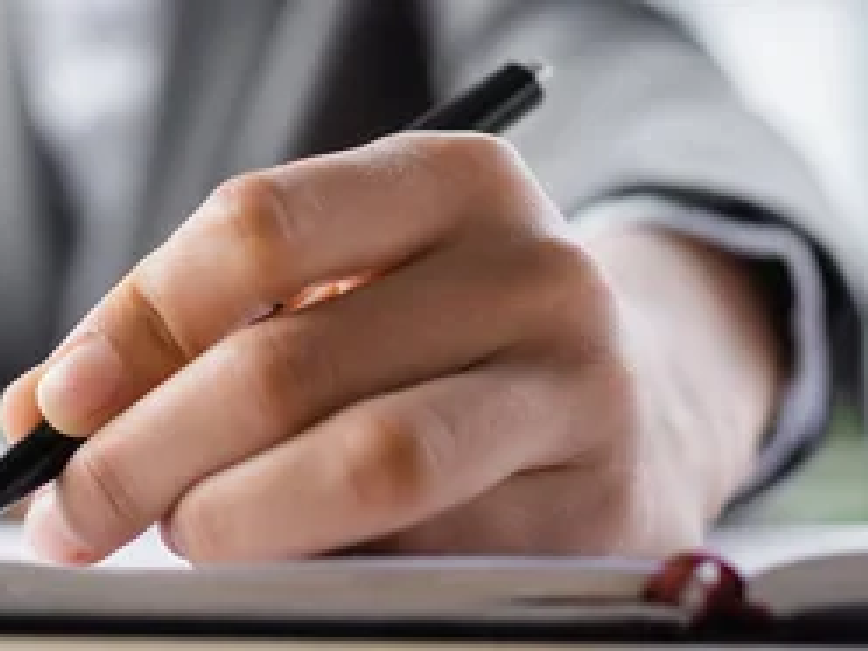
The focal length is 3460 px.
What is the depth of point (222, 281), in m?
0.548
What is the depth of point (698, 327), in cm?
69.5
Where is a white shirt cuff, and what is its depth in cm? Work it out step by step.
Location: (799, 323)
Edge pixels: (659, 197), (824, 432)
Size in the image = sqrt((824 - 659)**2 + (432 - 197)**2) = 287 px
Physical size ~ 5.9 cm
Distance = focal length * physical size / size in the image = 3460 * 5.9 / 287 = 71.1 cm
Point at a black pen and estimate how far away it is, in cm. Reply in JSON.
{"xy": [54, 442], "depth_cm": 55.2}
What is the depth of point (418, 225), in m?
0.550
